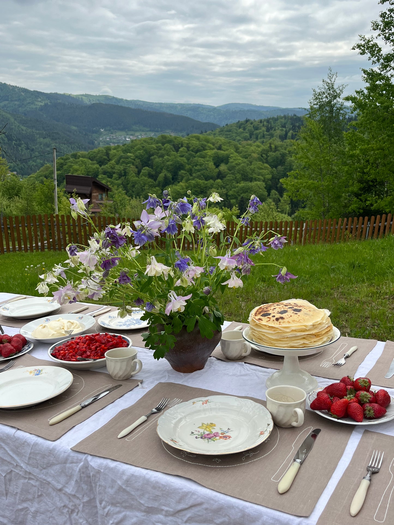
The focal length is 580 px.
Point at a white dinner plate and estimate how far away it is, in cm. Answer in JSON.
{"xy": [214, 424], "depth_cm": 135.0}
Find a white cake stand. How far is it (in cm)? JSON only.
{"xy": [291, 363], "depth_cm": 154.0}
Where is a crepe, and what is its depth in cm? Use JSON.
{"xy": [290, 325], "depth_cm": 142.6}
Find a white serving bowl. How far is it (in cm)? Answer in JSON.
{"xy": [82, 364], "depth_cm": 163.9}
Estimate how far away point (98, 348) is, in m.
1.719
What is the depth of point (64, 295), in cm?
152.8
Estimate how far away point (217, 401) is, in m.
1.425
